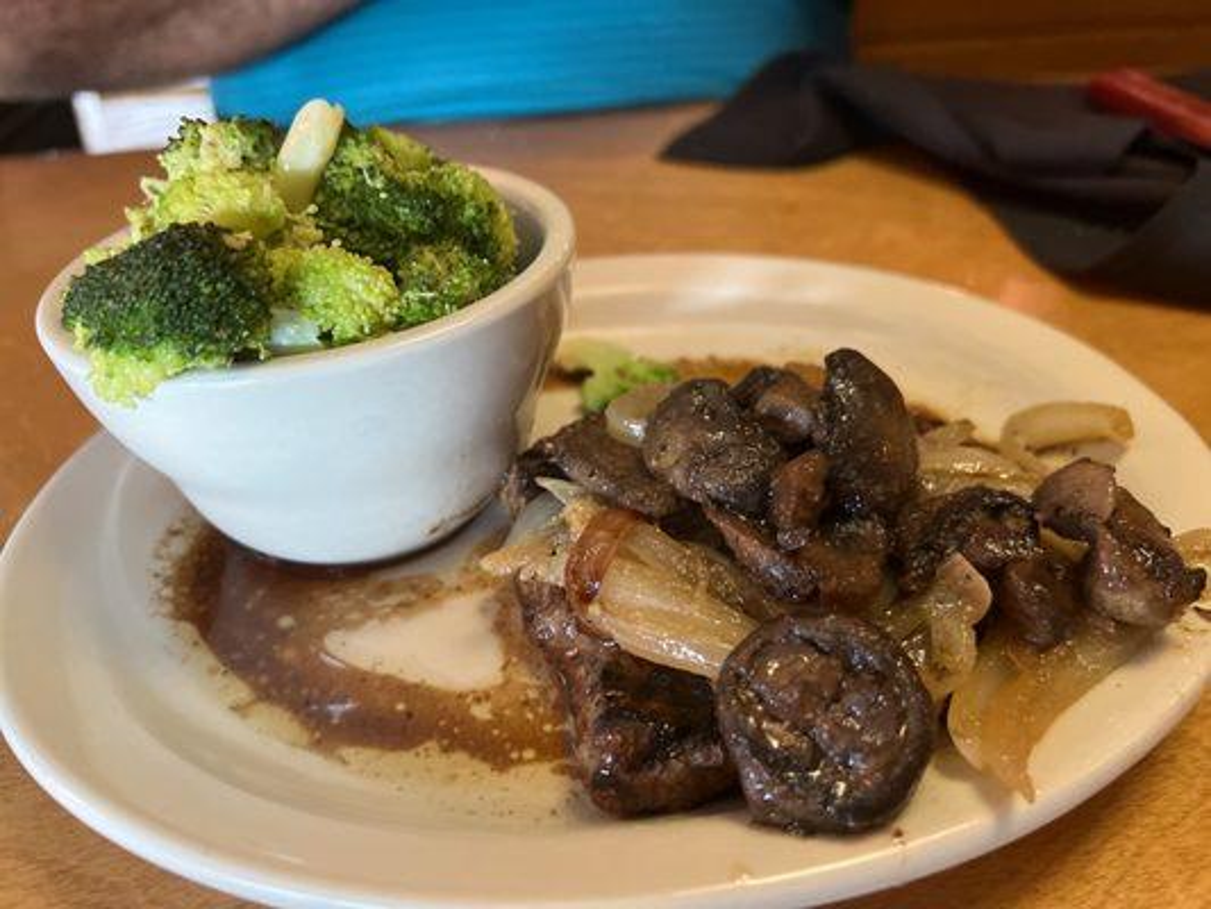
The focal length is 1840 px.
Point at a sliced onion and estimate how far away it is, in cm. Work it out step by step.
Position in the image: (1030, 694)
Endpoints: (959, 751), (1118, 623)
Span in the image = √((1118 - 959)² + (751 - 623)²) = 204 px
Real span ≈ 3.9 cm
Distance = focal length · real span / span in the image = 1840 · 3.9 / 204 = 35.2 cm
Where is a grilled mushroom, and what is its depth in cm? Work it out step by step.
Position in the image: (823, 723)
Endpoints: (769, 623), (880, 823)
Span in the image = √((880 - 769)² + (823 - 623)²) = 229 px
Real span ≈ 4.1 cm
Distance = focal length · real span / span in the image = 1840 · 4.1 / 229 = 32.9 cm
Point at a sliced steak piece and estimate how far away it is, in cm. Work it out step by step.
Position in the image: (630, 716)
Endpoints: (516, 582), (703, 803)
Span in the image = √((703 - 516)² + (803 - 582)²) = 289 px
Real span ≈ 5.6 cm
Distance = focal length · real span / span in the image = 1840 · 5.6 / 289 = 35.7 cm
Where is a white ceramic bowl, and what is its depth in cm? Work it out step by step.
Position in the image: (355, 412)
Endpoints: (155, 466), (550, 353)
Span in the image = √((550 - 155)² + (466 - 353)²) = 411 px
Real span ≈ 8.9 cm
Distance = focal length · real span / span in the image = 1840 · 8.9 / 411 = 39.8 cm
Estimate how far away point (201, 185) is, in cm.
39.1
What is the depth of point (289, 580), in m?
0.43
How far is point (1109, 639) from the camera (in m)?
0.36
